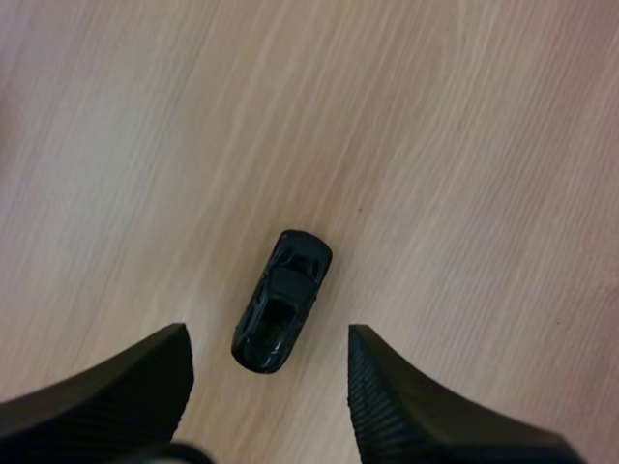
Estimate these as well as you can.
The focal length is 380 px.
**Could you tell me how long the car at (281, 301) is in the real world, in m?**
0.074 metres

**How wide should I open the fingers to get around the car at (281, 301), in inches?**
1.2 inches

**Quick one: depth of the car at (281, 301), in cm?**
18.3 centimetres

